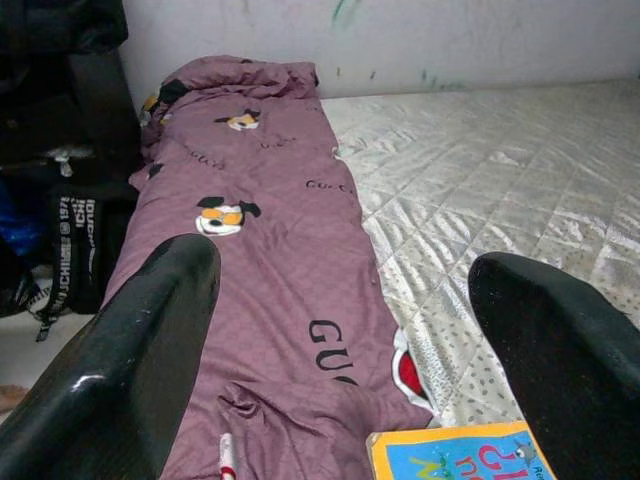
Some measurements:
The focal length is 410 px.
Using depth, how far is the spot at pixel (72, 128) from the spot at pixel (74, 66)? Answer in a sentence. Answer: The Euclidean distance from the spot at pixel (72, 128) to the spot at pixel (74, 66) measures 14.1 cm.
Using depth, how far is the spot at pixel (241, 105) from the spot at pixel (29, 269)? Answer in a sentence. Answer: The Euclidean distance from the spot at pixel (241, 105) to the spot at pixel (29, 269) measures 75.8 cm.
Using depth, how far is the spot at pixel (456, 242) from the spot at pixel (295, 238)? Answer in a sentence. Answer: The Euclidean distance from the spot at pixel (456, 242) to the spot at pixel (295, 238) measures 28.2 cm.
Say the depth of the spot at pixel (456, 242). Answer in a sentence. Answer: Measured from the camera, the spot at pixel (456, 242) is 70.9 cm away.
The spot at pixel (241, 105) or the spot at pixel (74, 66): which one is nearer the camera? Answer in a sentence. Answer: Looking at the spot at pixel (241, 105) and the spot at pixel (74, 66), what sits nearer the lens is the spot at pixel (74, 66).
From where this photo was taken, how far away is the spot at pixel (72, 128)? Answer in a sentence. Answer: Looking through the camera, the spot at pixel (72, 128) is about 95.7 cm away.
